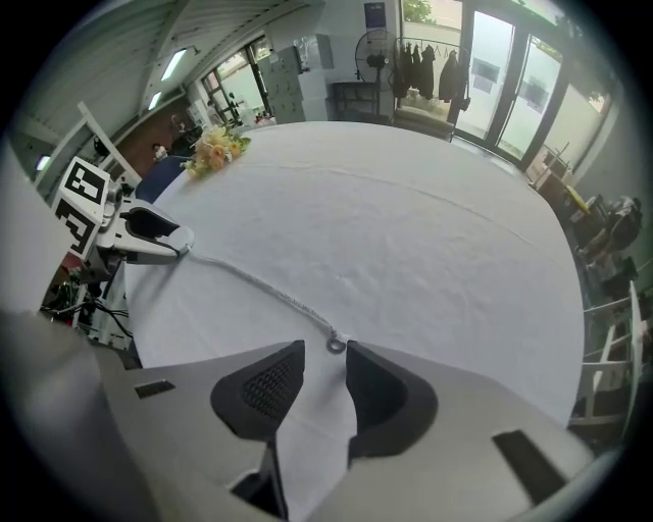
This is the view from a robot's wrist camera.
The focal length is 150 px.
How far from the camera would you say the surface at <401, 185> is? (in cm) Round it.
It's 19 cm away.
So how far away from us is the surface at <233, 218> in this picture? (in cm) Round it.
Estimated at 21 cm.
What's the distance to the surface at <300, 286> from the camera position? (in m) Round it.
I'd estimate 0.14 m.
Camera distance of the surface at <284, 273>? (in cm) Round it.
Its depth is about 15 cm.
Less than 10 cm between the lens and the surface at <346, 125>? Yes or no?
no
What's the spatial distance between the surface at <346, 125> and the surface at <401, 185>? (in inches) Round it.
It comes to 11 in.
